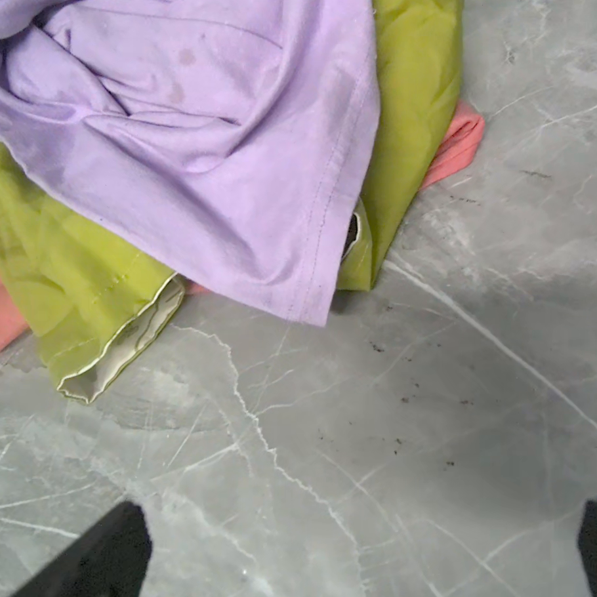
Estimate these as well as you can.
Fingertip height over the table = 11 centimeters
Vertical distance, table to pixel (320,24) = 8 centimeters
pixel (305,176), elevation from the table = 6 centimeters
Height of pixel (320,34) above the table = 8 centimeters
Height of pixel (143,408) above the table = 0 centimeters
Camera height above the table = 22 centimeters
